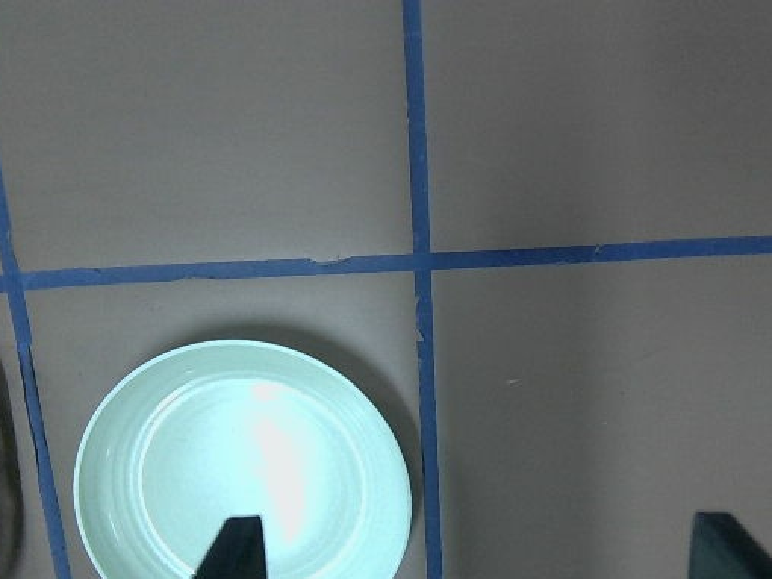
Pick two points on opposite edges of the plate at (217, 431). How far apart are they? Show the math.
True span ≈ 19.6 cm
Edges: (86, 430), (403, 551)
Apparent span = √((403 - 86)² + (551 - 430)²) = 339 px
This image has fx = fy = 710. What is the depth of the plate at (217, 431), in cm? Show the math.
Depth = focal length · true span / apparent span = 710 · 19.6 / 339 = 41.1 cm
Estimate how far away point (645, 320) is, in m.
0.412
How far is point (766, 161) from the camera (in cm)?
39.2
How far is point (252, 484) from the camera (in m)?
0.431
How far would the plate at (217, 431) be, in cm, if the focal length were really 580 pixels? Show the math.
Depth = focal length · true span / apparent span = 580 · 19.6 / 339 = 33.5 cm
